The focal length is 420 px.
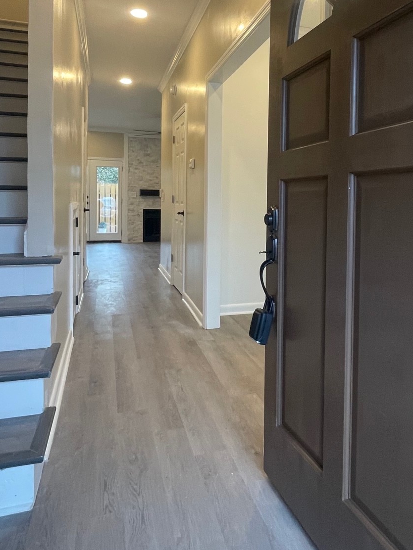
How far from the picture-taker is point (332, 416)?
1.24 meters

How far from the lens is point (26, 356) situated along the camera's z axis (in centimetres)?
193

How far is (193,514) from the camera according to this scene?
64.1 inches

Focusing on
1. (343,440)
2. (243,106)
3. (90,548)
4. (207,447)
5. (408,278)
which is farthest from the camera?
(243,106)

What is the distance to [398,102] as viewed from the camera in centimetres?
88

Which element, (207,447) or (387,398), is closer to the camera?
(387,398)

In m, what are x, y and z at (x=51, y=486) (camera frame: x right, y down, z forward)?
(-0.58, 0.78, 1.80)

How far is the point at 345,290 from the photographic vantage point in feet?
3.69

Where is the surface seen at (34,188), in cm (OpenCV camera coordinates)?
(-84, -45, 211)

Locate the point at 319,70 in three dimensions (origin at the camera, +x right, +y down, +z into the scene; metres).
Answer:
(0.35, -0.63, 1.19)

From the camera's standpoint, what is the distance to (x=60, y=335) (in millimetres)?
2719

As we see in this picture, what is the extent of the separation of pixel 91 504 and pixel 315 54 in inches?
68.0

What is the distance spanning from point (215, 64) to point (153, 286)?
3059 millimetres

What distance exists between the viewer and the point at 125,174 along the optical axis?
34.0 ft

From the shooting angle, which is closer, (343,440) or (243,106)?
(343,440)

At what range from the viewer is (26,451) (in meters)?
1.65

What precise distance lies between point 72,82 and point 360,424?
310 centimetres

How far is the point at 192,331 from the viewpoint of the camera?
3.68 metres

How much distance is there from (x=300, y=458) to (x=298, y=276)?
585 millimetres

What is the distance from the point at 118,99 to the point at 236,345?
5428 mm

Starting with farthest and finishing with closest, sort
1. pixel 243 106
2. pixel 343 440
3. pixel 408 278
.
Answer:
pixel 243 106
pixel 343 440
pixel 408 278

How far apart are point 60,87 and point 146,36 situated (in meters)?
2.24

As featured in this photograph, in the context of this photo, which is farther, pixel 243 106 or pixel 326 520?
pixel 243 106
